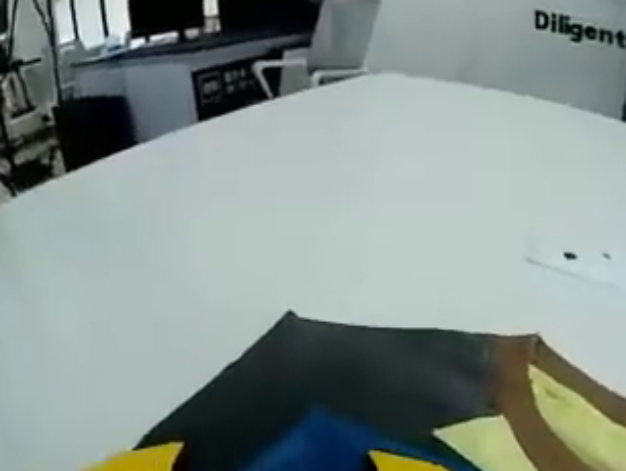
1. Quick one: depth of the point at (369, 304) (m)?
0.227 metres
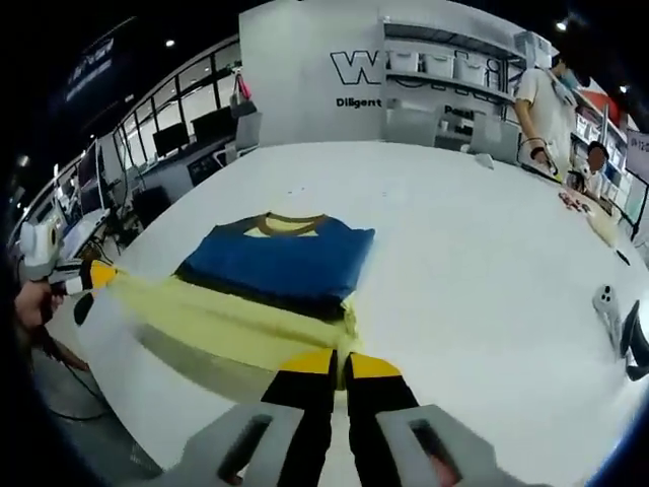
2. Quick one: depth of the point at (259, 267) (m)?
0.305 metres
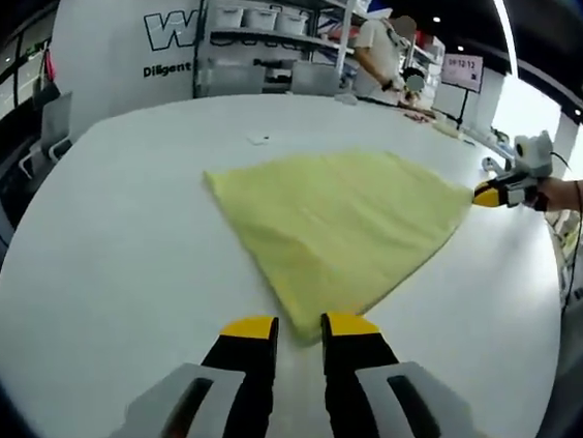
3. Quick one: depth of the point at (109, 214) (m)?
0.183 metres
